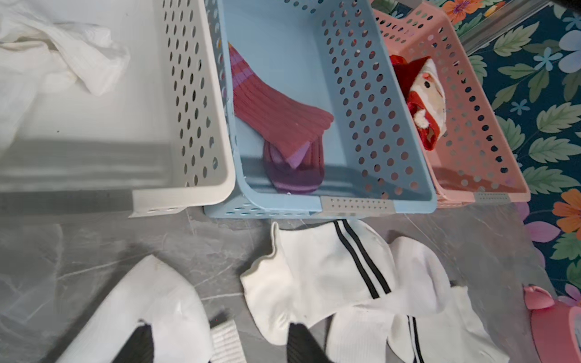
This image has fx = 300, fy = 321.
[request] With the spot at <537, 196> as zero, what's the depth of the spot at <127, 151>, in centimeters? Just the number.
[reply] -47.5
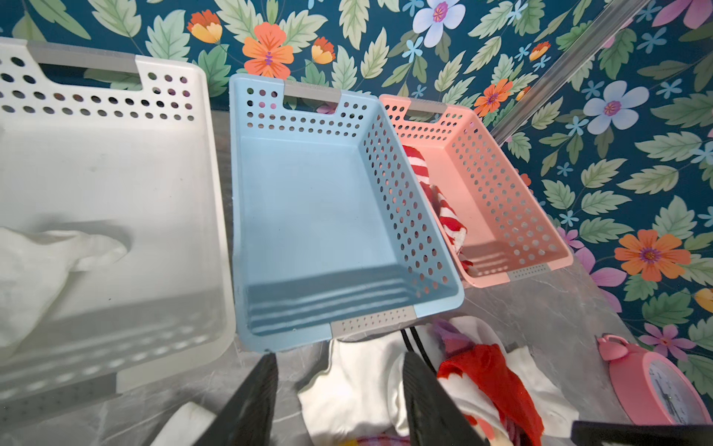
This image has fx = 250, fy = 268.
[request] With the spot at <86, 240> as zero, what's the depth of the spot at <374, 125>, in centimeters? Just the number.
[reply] 17.4
